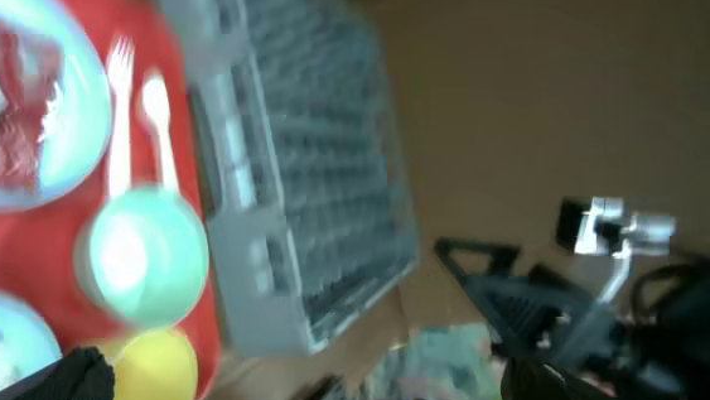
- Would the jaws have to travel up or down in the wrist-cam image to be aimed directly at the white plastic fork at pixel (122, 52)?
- up
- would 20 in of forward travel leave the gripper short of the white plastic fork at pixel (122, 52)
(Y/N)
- N
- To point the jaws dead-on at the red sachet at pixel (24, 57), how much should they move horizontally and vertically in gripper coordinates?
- left by 8.5 in, up by 1.9 in
